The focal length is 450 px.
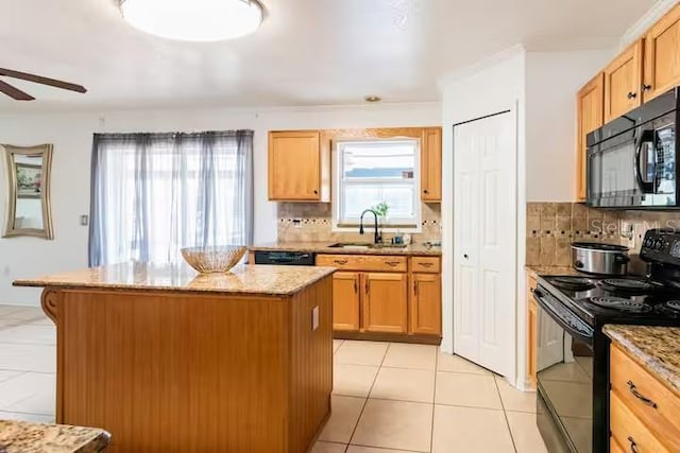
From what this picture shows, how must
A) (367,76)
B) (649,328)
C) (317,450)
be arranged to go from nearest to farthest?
(649,328), (317,450), (367,76)

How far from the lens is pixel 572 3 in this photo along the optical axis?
2496mm

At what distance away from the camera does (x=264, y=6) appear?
8.25ft

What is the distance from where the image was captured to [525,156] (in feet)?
10.3

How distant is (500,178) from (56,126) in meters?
5.20

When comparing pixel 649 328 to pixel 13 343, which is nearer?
pixel 649 328

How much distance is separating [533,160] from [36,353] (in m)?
4.32

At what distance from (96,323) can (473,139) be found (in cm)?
290

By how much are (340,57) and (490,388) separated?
2639 mm

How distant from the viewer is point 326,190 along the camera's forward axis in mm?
4785

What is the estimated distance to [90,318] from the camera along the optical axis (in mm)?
2219

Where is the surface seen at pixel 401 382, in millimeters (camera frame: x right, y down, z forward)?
(447, 1144, 3293)

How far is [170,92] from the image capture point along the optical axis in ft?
14.5

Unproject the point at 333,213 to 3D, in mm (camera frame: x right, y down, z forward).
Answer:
(-77, -142, 5016)

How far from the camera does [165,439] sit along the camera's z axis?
2.15 m

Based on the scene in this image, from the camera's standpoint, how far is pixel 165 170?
204 inches

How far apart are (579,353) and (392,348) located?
2464 millimetres

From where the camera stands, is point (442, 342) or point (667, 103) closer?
point (667, 103)

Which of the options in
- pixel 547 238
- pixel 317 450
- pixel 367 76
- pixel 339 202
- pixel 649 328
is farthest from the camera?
pixel 339 202

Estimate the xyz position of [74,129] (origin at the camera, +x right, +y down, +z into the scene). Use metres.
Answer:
(-3.22, -1.17, 5.46)

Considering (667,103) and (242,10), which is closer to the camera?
(667,103)

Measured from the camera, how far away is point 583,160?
2.93m

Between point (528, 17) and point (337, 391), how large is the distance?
268 cm
